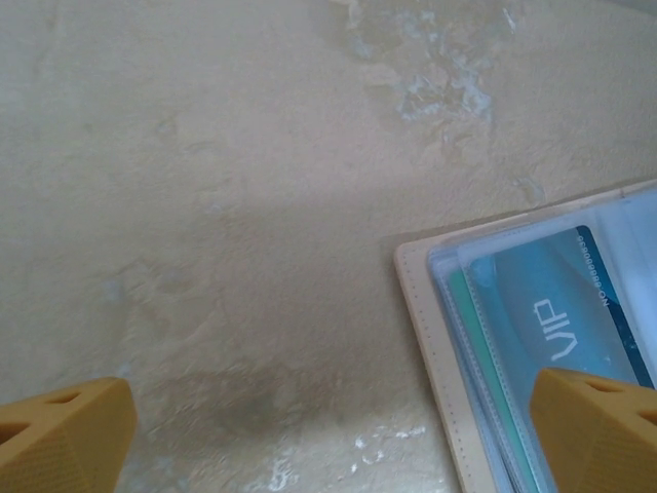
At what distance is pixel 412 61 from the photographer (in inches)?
6.54

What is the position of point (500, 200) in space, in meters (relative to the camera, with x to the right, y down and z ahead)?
(0.071, -0.017, 0.160)

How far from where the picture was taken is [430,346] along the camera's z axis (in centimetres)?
14.2

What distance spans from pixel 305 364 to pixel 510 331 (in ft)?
0.238

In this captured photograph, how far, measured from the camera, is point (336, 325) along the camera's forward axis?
5.68 inches

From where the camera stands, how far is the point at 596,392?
75mm

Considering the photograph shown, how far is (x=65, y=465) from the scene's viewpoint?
72 mm

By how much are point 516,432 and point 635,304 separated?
0.068m

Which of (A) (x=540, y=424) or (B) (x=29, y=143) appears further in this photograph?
(B) (x=29, y=143)

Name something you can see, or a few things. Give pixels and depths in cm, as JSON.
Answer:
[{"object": "VIP card", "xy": [554, 308], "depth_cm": 14.3}]

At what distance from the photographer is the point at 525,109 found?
16.9 centimetres

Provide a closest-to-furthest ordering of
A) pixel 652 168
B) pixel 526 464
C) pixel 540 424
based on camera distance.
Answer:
pixel 540 424 → pixel 526 464 → pixel 652 168

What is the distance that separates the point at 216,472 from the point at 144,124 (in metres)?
0.125

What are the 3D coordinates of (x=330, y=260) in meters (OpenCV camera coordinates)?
(0.002, 0.006, 0.148)

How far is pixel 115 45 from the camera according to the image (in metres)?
0.152

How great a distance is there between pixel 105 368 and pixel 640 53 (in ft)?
0.841

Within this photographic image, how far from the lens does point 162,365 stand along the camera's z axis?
0.135 m
